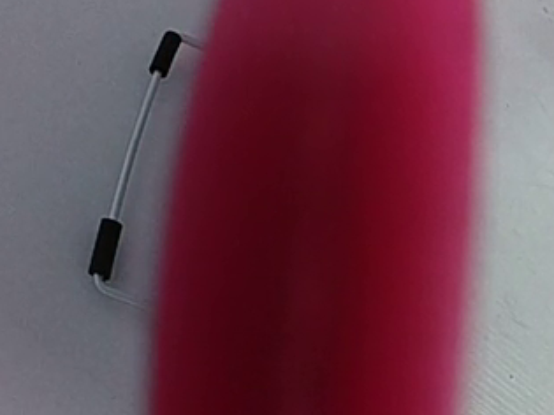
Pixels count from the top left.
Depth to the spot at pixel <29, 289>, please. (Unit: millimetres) It's about 262 millimetres away.
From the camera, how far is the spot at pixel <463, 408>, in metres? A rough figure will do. 0.31 metres from the camera.
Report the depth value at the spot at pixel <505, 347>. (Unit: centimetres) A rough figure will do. 34 centimetres.
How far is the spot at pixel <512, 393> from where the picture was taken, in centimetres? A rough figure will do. The camera is 33 centimetres from the spot at pixel <512, 393>.
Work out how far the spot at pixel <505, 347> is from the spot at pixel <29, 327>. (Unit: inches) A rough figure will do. approx 11 inches
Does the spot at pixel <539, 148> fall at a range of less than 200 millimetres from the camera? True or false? False.
